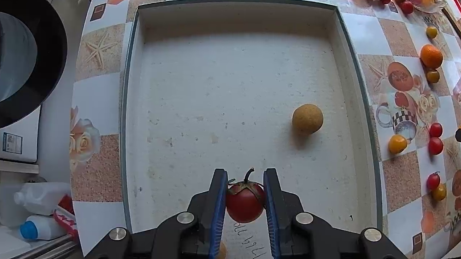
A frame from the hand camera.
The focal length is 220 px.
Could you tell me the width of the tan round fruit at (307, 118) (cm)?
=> 2.8 cm.
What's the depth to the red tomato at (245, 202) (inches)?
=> 4.1 in.
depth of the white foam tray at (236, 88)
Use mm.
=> 203 mm.
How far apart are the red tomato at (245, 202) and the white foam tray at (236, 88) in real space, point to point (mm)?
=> 121 mm.
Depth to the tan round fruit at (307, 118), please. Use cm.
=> 18.0 cm.
